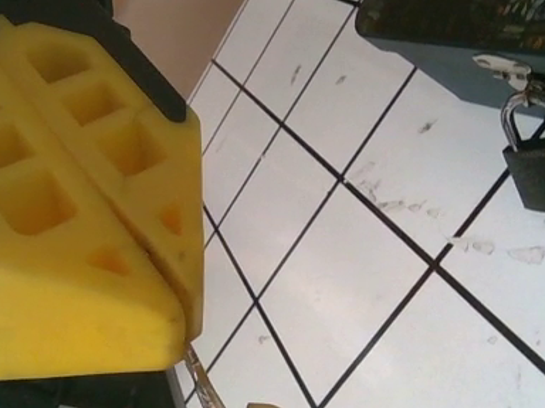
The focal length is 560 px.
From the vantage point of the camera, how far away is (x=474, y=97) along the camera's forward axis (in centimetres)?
27.7

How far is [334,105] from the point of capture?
1.280ft

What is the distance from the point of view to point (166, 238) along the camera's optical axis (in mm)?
87

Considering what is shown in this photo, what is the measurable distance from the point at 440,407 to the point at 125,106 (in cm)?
20.1

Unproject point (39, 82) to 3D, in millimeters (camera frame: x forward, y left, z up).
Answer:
(96, 41, 21)

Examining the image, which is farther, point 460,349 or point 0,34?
point 460,349

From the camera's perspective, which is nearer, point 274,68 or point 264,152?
point 264,152

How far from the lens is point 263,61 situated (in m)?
0.505

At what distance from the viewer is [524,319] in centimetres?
22.9

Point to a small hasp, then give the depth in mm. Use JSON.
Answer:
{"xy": [507, 71], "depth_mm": 208}

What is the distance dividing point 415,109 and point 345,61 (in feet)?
0.298

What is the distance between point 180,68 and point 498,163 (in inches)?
18.11

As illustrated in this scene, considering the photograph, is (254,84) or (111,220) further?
(254,84)

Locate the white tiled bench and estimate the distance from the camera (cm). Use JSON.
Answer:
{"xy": [362, 315], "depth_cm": 29.8}

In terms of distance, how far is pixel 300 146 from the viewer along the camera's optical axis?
0.405m

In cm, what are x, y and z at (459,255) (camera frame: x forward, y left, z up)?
(26.5, -8.5, -2.4)

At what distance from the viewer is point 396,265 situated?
0.292 meters

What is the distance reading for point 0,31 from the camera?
10.1cm

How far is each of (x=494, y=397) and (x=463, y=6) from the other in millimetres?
150
